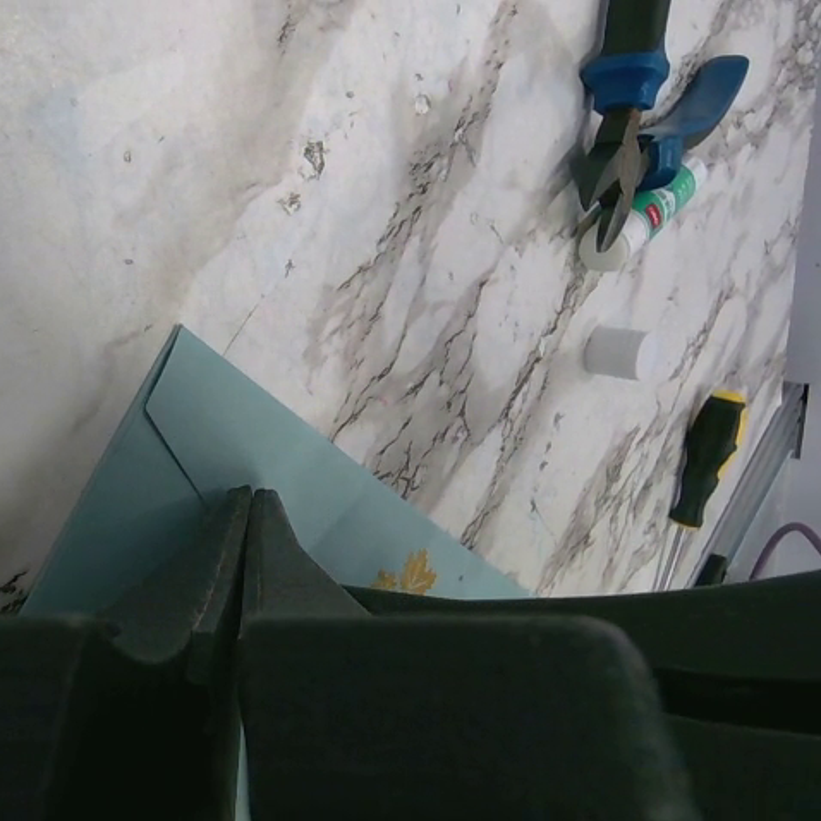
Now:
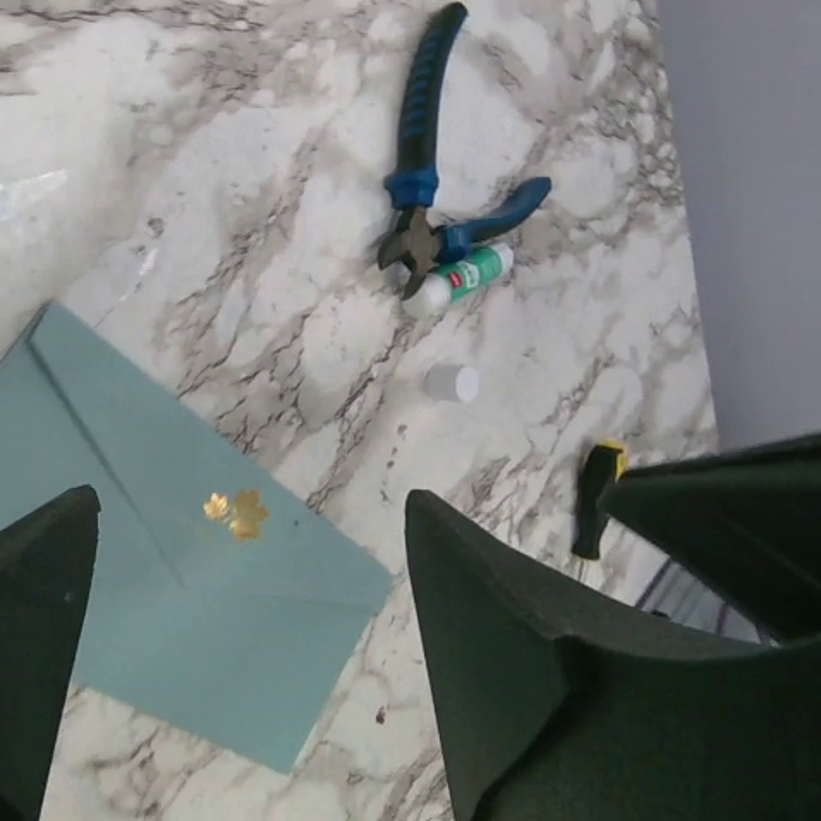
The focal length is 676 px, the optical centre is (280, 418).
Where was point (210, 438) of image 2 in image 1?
[372, 488]
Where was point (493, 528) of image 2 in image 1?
[616, 511]
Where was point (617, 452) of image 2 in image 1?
[739, 406]
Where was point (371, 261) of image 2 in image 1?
[555, 192]
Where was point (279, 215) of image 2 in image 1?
[466, 127]
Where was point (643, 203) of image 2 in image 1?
[787, 87]
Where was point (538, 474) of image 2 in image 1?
[658, 439]
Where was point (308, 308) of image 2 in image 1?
[486, 270]
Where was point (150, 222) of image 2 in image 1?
[307, 150]
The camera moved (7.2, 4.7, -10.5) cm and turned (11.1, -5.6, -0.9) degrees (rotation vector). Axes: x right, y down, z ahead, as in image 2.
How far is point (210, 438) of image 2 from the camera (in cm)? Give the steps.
Same point in image 1: (372, 488)
Lens distortion: small
Without the rotation = (372, 488) rotated by (-11.1, 5.6, 0.9) degrees = (444, 630)
Parallax in x = 444 - 210 = 234 px
Pixels from centre = 444 - 280 = 164 px
Depth = (focal length * move right - pixels from centre * move ahead) / parallax = (676 * 7.2 - 164 * (-10.5)) / 234 = (4867.2 - (-1722)) / 234 = 6589.2 / 234 = 28.2 cm
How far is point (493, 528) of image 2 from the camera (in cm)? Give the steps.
Same point in image 1: (616, 511)
Lens distortion: small
Without the rotation = (616, 511) rotated by (-11.1, 5.6, 0.9) degrees = (720, 666)
Parallax in x = 720 - 493 = 227 px
Pixels from centre = 720 - 280 = 440 px
Depth = (focal length * move right - pixels from centre * move ahead) / parallax = (676 * 7.2 - 440 * (-10.5)) / 227 = (4867.2 - (-4620)) / 227 = 9487.2 / 227 = 41.8 cm
